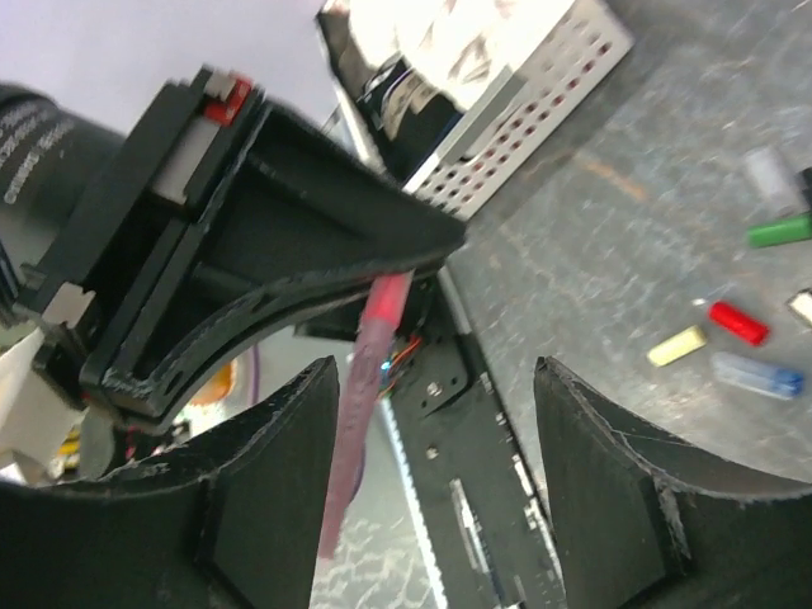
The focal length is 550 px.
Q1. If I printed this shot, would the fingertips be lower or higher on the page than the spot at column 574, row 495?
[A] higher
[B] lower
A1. [A] higher

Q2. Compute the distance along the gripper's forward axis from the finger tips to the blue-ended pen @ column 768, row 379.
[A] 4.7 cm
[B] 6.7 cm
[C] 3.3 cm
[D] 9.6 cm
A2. [B] 6.7 cm

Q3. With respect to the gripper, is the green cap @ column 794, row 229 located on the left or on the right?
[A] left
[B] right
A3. [B] right

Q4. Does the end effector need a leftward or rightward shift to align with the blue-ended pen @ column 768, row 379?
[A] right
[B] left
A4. [A] right

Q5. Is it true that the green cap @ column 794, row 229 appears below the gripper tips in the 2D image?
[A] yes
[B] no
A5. [B] no

